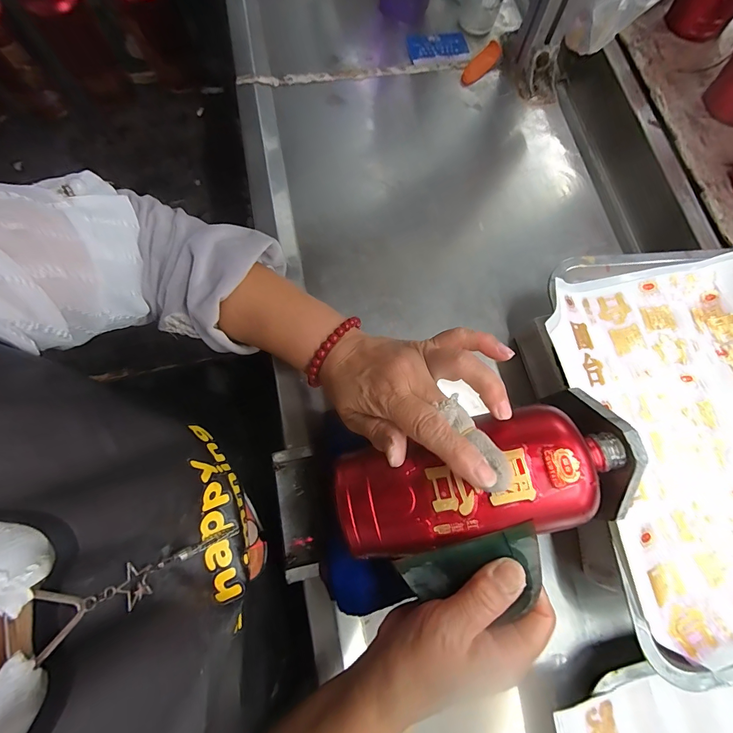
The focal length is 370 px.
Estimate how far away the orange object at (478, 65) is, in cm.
47.0
